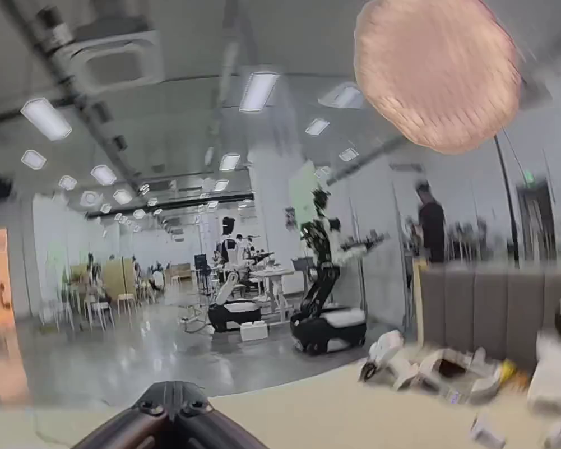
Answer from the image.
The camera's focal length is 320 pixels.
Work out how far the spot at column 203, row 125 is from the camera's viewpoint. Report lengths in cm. About 843.2 cm
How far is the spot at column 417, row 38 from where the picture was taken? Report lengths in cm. About 128.0 cm
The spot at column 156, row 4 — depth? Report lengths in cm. About 414.5 cm
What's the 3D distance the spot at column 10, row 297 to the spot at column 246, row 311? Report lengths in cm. About 557.8 cm
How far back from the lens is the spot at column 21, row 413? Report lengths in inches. About 30.5 in
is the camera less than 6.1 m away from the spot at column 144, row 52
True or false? True
